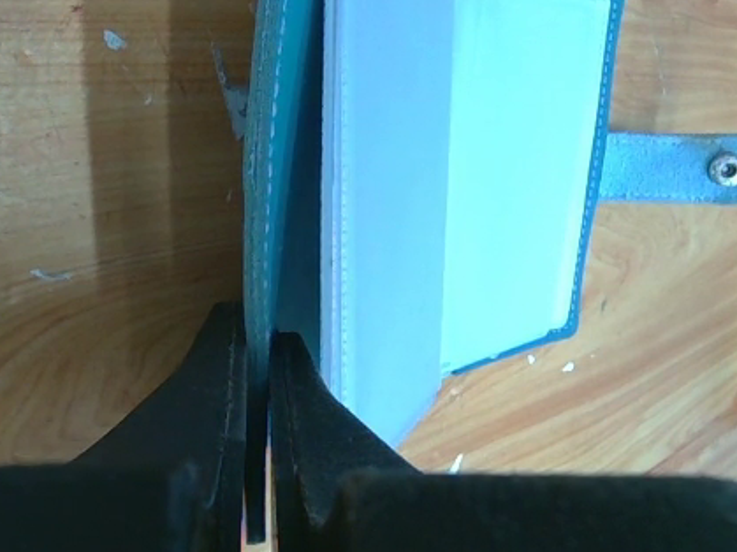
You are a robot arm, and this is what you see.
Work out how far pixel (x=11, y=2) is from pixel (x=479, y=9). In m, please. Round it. 0.09 meters
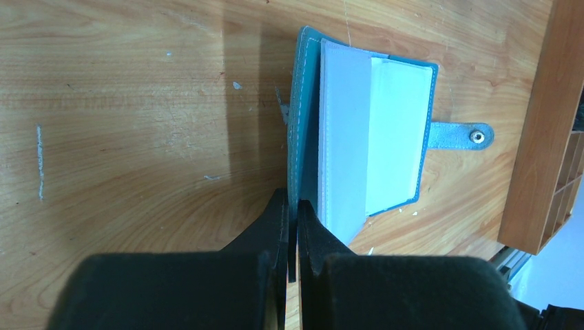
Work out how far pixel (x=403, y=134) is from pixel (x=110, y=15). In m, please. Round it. 0.17 meters
